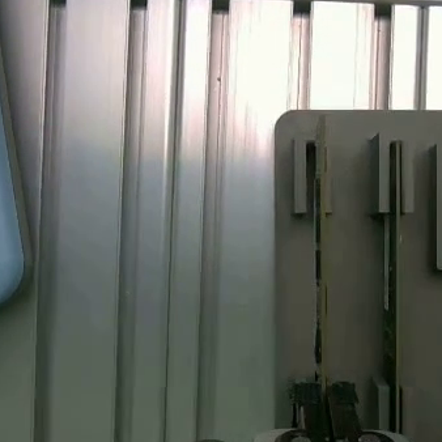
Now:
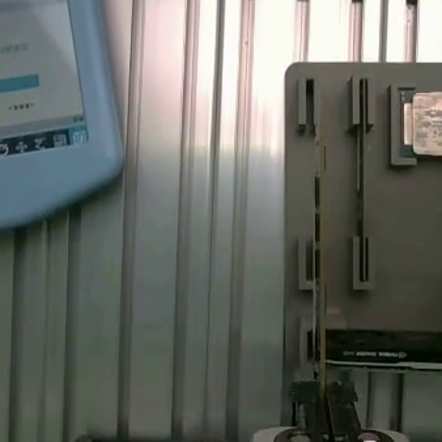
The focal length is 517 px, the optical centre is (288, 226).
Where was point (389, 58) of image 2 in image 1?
[429, 100]
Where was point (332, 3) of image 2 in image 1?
[346, 19]
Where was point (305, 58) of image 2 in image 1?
[305, 103]
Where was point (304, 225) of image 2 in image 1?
[303, 357]
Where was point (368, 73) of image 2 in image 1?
[401, 132]
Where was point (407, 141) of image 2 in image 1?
out of view
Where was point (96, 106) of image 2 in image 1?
out of view
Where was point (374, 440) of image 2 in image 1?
on the gripper
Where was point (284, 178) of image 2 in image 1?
[274, 286]
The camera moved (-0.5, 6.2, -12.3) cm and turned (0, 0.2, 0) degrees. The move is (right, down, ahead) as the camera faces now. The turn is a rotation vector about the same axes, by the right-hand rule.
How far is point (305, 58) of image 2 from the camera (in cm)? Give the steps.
Match in image 1: (305, 103)
Lens distortion: small
Corrected for the turn = (305, 103) rotated by (0, -0.2, 0) degrees = (303, 103)
Disparity in y = 103 - 58 = 45 px
Pixels from centre = 103 - 226 = -123 px
Depth = (focal length * move down - pixels from centre * move ahead) / disparity = (517 * 6.2 - (-123) * (-12.3)) / 45 = (3205.4 - 1512.9) / 45 = 1692.5 / 45 = 37.6 cm
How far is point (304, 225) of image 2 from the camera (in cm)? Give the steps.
Match in image 1: (303, 357)
Lens distortion: small
Corrected for the turn = (303, 357) rotated by (0, -0.2, 0) degrees = (301, 357)
Disparity in y = 357 - 225 = 132 px
Pixels from centre = 357 - 226 = 131 px
Depth = (focal length * move down - pixels from centre * move ahead) / disparity = (517 * 6.2 - 131 * (-12.3)) / 132 = (3205.4 - (-1611.3)) / 132 = 4816.7 / 132 = 36.5 cm
